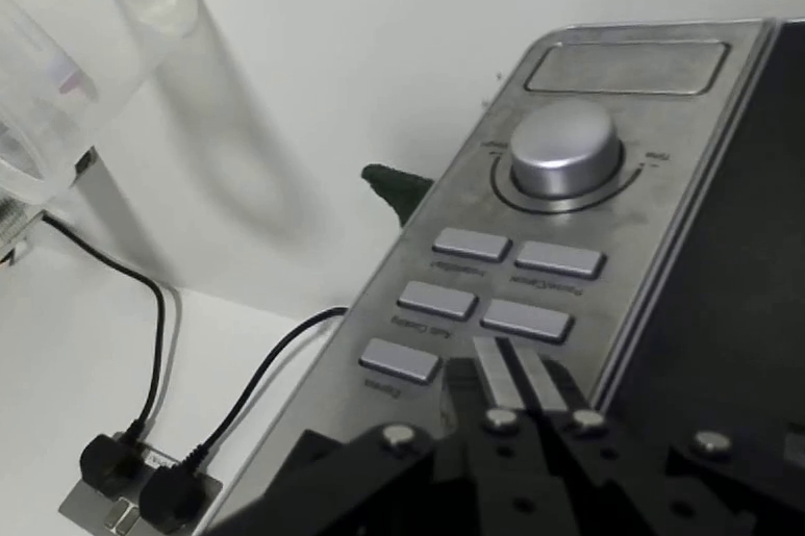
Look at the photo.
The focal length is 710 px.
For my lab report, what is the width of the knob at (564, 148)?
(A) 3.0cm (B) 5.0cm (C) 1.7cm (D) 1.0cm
A
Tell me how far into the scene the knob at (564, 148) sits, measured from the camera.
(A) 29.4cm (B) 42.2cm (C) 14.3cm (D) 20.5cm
D
